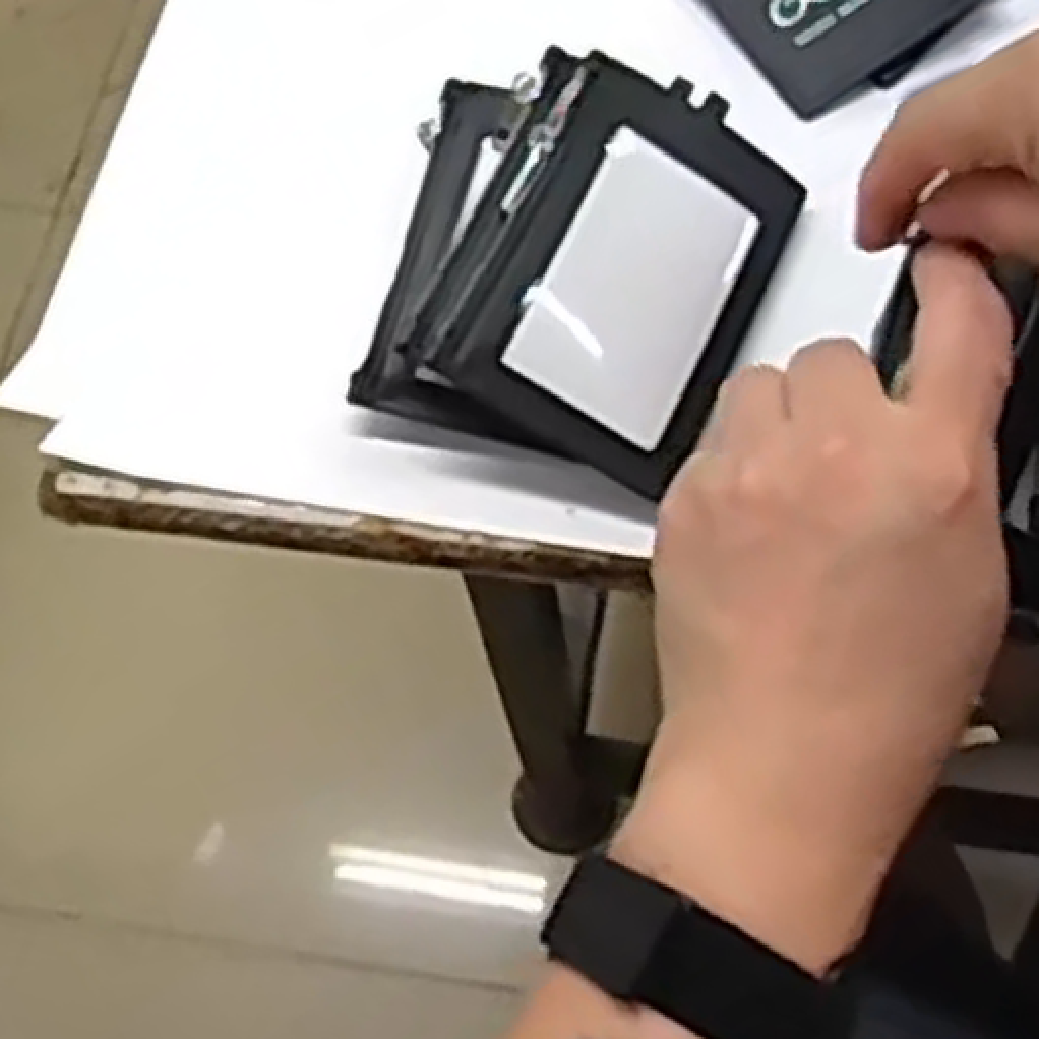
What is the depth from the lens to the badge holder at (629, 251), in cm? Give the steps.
Opposite edges: (713, 97), (536, 442)
Physical size across the view ≈ 10.4 cm
Size in the image = sqrt((713 - 536)^2 + (442 - 97)^2) = 388 px
Focal length ≈ 1550 px
Depth = focal length * physical size / size in the image = 1550 * 10.4 / 388 = 41.5 cm
